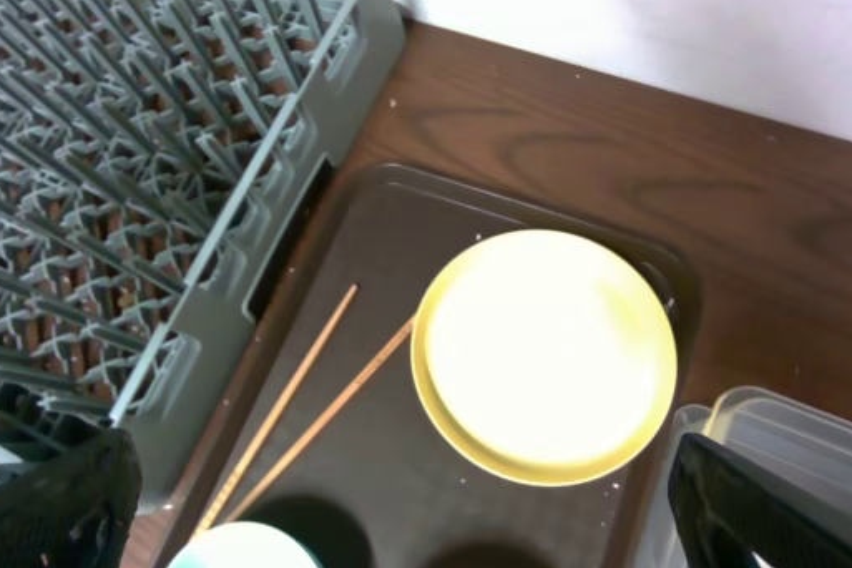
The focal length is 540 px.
1. Width of the yellow plate please. [centimetres]
My estimate is 18.6 centimeters.
